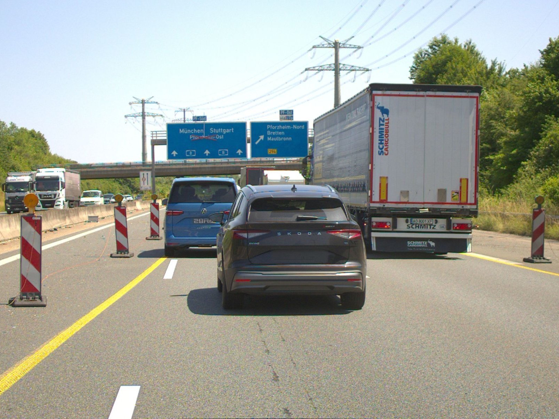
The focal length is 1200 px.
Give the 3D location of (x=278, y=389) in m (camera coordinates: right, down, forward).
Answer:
(-0.01, 1.38, 9.29)

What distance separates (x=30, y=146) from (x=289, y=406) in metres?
8.47

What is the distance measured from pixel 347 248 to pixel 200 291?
4.58 m

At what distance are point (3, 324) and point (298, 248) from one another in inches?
139

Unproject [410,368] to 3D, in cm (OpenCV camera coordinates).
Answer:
(113, 137, 1038)

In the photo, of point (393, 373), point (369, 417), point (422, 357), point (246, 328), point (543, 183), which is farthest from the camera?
point (543, 183)

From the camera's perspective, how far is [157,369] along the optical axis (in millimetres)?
10194

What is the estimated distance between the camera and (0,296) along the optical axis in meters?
17.4

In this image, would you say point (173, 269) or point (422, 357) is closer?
point (422, 357)

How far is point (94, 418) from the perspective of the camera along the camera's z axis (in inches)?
315

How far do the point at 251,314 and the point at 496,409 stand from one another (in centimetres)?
654

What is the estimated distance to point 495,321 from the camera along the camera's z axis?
1428 centimetres

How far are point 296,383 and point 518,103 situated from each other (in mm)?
63226

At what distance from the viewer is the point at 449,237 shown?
27.2 m

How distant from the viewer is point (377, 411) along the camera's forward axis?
8.28m

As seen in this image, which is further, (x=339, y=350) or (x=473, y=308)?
(x=473, y=308)

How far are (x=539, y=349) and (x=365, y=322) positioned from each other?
2.80m

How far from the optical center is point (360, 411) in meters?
8.32

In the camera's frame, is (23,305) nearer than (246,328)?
No

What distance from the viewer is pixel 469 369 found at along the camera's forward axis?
1036cm

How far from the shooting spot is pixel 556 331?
1343 centimetres

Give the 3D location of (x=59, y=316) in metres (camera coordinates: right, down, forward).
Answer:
(-2.85, 1.37, 15.45)

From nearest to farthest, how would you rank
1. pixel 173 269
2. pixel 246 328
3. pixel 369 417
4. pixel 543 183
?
pixel 369 417, pixel 246 328, pixel 173 269, pixel 543 183
